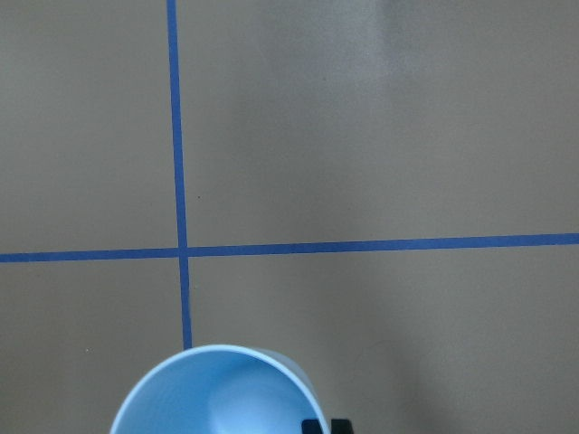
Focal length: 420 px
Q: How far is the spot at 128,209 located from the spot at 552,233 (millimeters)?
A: Around 416 mm, point to point.
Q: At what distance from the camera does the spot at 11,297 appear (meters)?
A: 0.474 m, roughly.
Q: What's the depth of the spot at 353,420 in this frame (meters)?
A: That's 0.413 m.
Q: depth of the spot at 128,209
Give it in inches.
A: 17.6 in, roughly.
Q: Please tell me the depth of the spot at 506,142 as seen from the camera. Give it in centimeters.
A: Approximately 38.1 cm.
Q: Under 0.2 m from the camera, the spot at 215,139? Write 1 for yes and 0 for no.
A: 0
